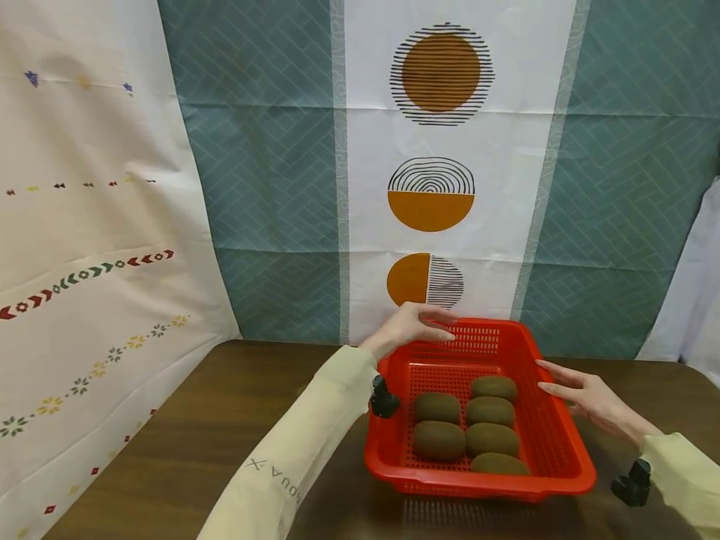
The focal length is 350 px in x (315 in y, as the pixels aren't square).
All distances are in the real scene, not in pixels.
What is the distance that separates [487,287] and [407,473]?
398 mm

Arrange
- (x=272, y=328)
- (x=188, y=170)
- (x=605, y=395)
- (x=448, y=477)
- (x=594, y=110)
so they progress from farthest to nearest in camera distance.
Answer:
1. (x=272, y=328)
2. (x=188, y=170)
3. (x=594, y=110)
4. (x=605, y=395)
5. (x=448, y=477)

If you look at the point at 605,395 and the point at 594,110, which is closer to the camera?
the point at 605,395

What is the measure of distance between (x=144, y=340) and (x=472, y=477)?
59.2cm

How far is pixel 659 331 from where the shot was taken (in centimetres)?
63.2

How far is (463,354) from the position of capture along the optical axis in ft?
2.234

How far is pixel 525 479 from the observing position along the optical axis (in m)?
0.371

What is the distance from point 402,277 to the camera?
2.266 feet

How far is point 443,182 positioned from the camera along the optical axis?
60.8 centimetres

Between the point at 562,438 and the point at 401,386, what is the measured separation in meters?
0.274

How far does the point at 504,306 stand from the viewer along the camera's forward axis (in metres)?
0.684

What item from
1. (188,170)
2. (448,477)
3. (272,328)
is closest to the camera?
(448,477)

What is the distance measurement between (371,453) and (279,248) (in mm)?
418

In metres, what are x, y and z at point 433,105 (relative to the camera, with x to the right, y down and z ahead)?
(0.118, -0.292, 0.556)

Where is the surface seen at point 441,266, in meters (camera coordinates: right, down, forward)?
(0.155, -0.008, 0.665)

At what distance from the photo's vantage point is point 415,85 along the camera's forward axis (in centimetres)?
54.6

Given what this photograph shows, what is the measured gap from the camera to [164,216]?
0.626 meters

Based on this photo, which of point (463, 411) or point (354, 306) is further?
point (354, 306)

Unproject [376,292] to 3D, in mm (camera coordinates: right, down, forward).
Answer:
(34, 51, 719)

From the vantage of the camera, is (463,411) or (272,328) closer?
(463,411)

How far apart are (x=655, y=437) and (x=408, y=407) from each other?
0.339 m

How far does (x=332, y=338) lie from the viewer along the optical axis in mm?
788

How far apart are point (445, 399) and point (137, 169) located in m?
0.637
